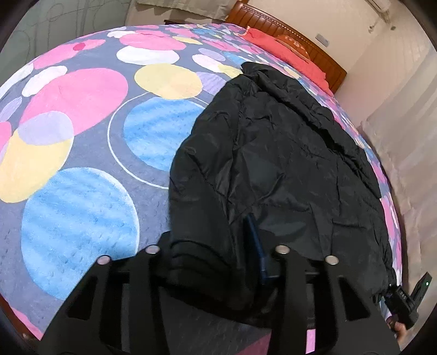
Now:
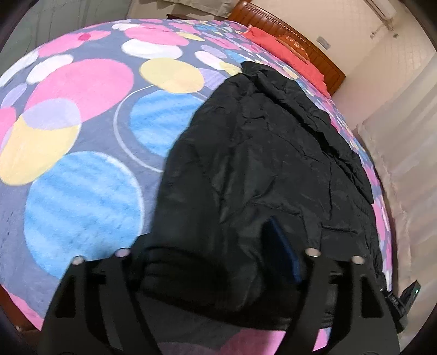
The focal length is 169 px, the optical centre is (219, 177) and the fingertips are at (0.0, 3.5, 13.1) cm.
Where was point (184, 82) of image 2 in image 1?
[180, 87]
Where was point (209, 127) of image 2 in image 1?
[210, 133]
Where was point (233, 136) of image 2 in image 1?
[237, 139]
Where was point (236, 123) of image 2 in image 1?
[239, 125]
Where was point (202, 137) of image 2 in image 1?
[202, 145]
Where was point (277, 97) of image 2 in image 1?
[280, 96]
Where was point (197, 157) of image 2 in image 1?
[198, 165]
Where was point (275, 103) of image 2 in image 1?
[279, 102]
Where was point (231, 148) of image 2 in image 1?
[235, 152]
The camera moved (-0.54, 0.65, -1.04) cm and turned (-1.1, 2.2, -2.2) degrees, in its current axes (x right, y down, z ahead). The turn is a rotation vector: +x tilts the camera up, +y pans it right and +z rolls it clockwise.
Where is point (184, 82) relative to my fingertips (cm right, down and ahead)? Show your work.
In image 1: (180, 87)
Lens distortion: too large to triangulate
Depth by eye ≈ 21.4 cm
Right of the camera ≈ -5.2 cm
Down from the camera ≈ -13.8 cm
Offset = (right, down, depth) - fingertips = (-5.2, -13.8, 21.4) - (0.0, 3.5, 13.1) = (-5.2, -17.3, 8.3) cm
If I closed now, would that point be between the fingertips? no
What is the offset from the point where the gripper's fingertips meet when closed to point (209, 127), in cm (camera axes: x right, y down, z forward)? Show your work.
In image 1: (210, 133)
Lens distortion: small
Without the rotation = (210, 133) rotated by (1.1, -2.2, 2.2) degrees = (205, 129)
Shift in x = 205 - 209 = -4 px, too small to triangulate
Depth by eye ≈ 16.2 cm
Right of the camera = (x - centre x) × depth / focal length = (209 - 219) × 16.2 / 169 = -1.0 cm
Down from the camera = (y - centre y) × depth / focal length = (127 - 177) × 16.2 / 169 = -4.8 cm
Offset = (right, down, depth) - fingertips = (-1.0, -4.8, 16.2) - (0.0, 3.5, 13.1) = (-1.0, -8.3, 3.1) cm
If I closed now, would that point be between the fingertips? no
